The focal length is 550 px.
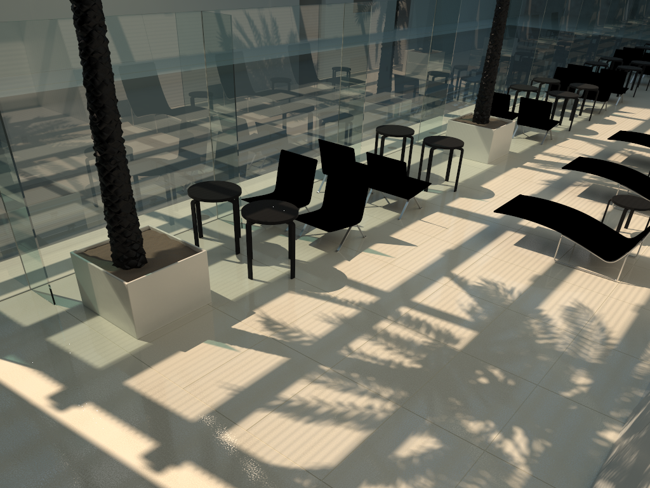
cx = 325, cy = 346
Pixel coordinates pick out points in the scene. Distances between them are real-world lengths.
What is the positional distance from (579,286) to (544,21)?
10.9 metres

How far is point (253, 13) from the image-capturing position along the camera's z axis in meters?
7.26

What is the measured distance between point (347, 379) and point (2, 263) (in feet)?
13.0

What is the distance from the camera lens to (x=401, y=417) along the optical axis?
16.0 feet

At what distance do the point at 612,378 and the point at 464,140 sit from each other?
7.06 meters

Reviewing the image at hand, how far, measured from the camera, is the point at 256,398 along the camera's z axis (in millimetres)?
5000

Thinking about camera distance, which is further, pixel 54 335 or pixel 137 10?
pixel 137 10

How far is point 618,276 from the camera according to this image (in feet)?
23.0

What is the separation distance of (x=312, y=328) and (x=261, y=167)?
370cm

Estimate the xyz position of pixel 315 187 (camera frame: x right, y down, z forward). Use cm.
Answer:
(-16, -272, 944)

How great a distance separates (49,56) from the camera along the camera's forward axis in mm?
5555

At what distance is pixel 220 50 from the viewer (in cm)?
674

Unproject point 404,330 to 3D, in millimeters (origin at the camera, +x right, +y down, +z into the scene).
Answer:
(856, -184, 5991)

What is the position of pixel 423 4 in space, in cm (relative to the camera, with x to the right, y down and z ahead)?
(178, -623, 1006)

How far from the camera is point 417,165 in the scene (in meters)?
10.6

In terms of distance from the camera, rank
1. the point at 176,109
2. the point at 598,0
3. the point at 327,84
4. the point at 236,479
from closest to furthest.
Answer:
the point at 236,479 → the point at 176,109 → the point at 327,84 → the point at 598,0

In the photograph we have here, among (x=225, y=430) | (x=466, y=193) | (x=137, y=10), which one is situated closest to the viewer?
(x=225, y=430)

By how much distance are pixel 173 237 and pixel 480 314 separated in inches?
141

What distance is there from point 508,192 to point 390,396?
6.10m

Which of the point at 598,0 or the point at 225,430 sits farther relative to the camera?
the point at 598,0

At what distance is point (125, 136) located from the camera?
21.4 ft

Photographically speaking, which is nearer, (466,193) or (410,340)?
(410,340)

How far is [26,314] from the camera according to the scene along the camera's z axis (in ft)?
19.6
